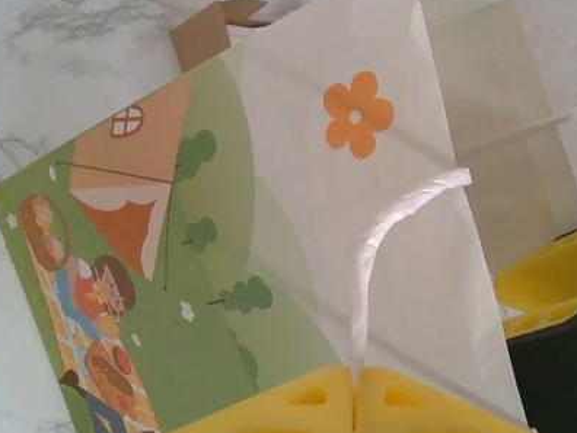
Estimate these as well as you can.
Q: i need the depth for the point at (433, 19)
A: 241 mm
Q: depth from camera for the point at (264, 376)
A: 230 mm
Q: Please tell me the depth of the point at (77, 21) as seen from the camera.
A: 398 mm
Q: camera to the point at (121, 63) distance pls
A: 416 mm
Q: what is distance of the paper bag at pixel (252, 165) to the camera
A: 207 mm
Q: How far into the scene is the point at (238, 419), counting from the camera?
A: 74 mm
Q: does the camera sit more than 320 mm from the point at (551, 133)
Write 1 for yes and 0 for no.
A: 0
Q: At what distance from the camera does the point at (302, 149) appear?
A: 192 mm
